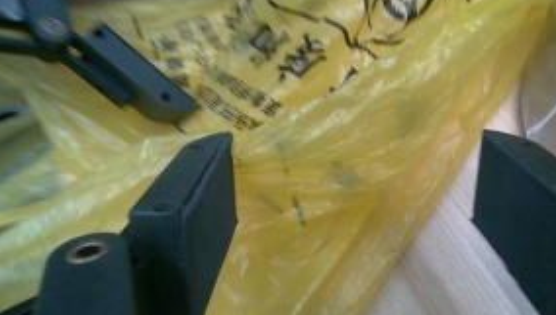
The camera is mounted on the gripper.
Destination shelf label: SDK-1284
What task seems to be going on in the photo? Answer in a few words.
Handling a plastic bag
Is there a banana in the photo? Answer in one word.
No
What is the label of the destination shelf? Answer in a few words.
SDK-1284
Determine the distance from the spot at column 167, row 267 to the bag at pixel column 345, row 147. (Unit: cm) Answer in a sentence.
The Euclidean distance from the spot at column 167, row 267 to the bag at pixel column 345, row 147 measures 6.7 cm.
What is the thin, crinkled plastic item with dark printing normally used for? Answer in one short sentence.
It is normally used for holding and carrying things.
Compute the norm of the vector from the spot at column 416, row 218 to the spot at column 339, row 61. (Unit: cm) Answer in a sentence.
Taking depth into account, the spot at column 416, row 218 and the spot at column 339, row 61 are 5.4 cm apart.
